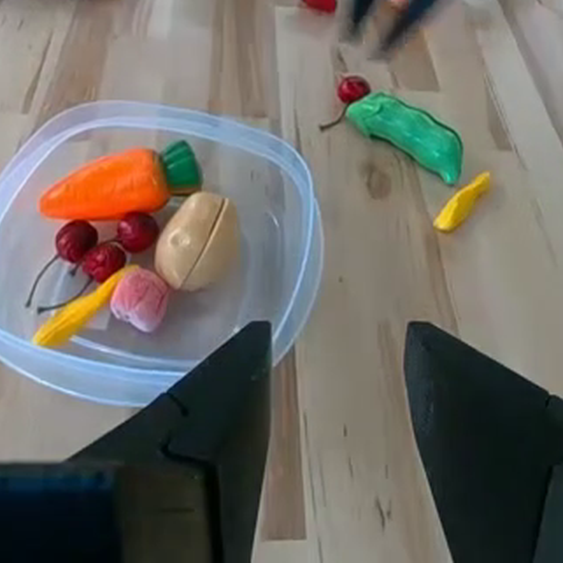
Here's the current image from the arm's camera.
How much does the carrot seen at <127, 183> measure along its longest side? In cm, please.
9.1 centimeters
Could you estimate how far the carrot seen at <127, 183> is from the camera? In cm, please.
31.9 centimeters
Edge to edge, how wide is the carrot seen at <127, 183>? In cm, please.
3.5 centimeters
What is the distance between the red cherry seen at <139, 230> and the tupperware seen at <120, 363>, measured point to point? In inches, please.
2.9 inches
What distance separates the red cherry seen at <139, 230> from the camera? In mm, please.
317 millimeters
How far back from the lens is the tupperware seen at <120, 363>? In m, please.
0.296 meters
